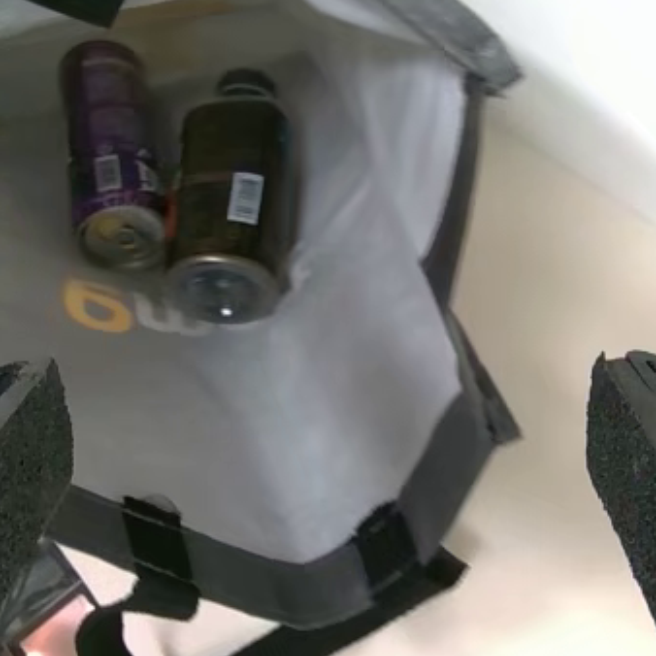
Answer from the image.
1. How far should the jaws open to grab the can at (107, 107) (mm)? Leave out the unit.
49
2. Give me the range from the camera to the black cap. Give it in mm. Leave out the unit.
483
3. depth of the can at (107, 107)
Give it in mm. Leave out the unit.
452
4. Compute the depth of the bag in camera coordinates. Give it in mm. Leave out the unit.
383
